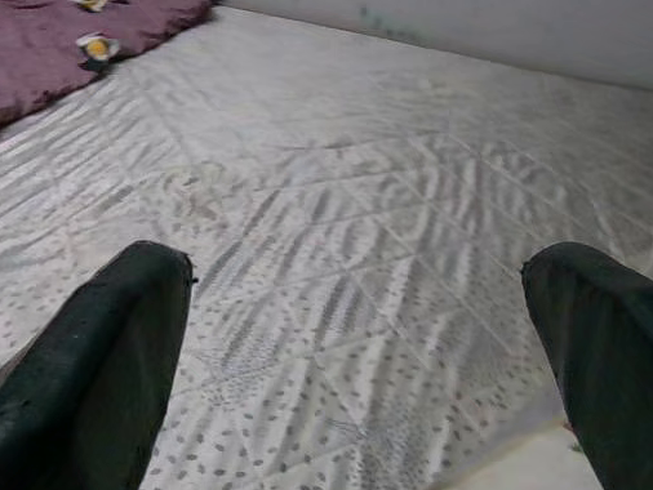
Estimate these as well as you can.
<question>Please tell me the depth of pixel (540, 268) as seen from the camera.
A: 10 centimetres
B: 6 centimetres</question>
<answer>A</answer>
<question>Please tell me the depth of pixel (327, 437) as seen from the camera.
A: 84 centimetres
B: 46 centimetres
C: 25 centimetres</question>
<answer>B</answer>
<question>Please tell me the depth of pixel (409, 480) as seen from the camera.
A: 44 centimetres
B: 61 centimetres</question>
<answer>A</answer>
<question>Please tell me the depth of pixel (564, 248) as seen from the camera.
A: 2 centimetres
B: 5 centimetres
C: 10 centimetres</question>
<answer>C</answer>
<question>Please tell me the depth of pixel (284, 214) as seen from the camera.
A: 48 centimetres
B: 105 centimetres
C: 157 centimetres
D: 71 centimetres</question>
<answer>D</answer>
